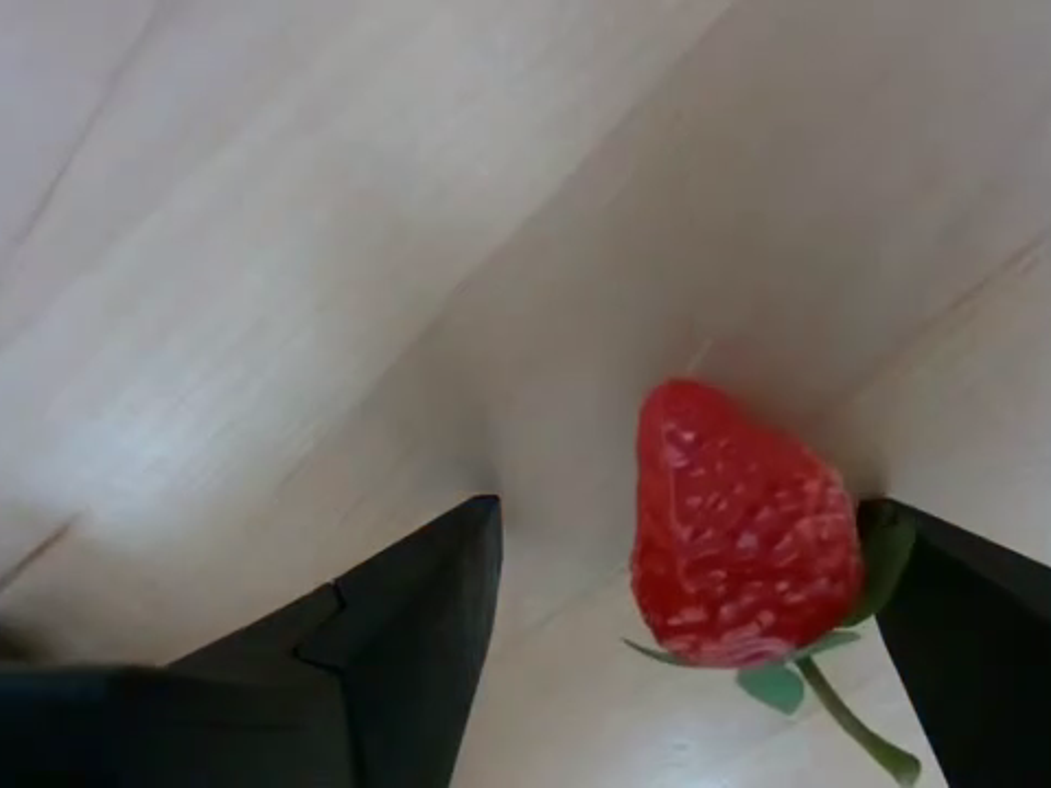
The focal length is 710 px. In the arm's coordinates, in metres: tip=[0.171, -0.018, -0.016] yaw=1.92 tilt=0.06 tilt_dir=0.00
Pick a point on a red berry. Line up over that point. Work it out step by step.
Red berry: pixel (747, 554)
Going straight down, the gripper lands at: (664, 524)
Error right in the picture ≈ 0.008 m
Error up in the picture ≈ 0.010 m (measured in the arm's xy plane; from this camera angle, the point appears below the landing spot)
Picture right, in the arm's axes = (cos(yaw), sin(yaw)) = (cos(1.92), sin(1.92)) = (-0.342, 0.940)
Picture up, in the arm's axes = (-sin(yaw), cos(yaw)) = (-0.940, -0.342)
Move = error right × picture right + error up × picture up = 0.008 × (-0.342, 0.940) + 0.010 × (-0.940, -0.342) = (-0.012, 0.004) m
New position = tip + move = (0.171, -0.018) + (-0.012, 0.004) = (0.159, -0.014) m
Length of the move = √((-0.012)² + 0.004²) = 0.013 m
Already lined up (within 0.02 m)? 0.013 < 0.02, so yes
